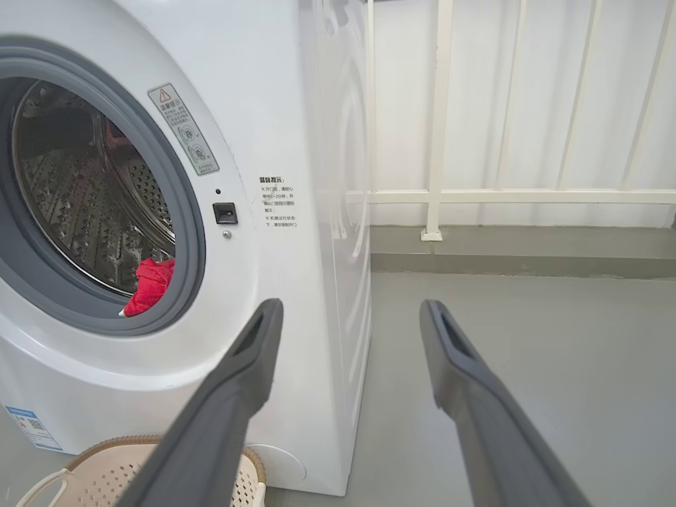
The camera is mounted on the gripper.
How far from the camera would you say point (x=496, y=310) is, in centimetres? A rough figure will do. Return JSON. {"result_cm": 98}
How far is the white railing near (x=523, y=196) from where the picture was taken, in centimetres? A rough figure will do. Return JSON. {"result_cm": 119}
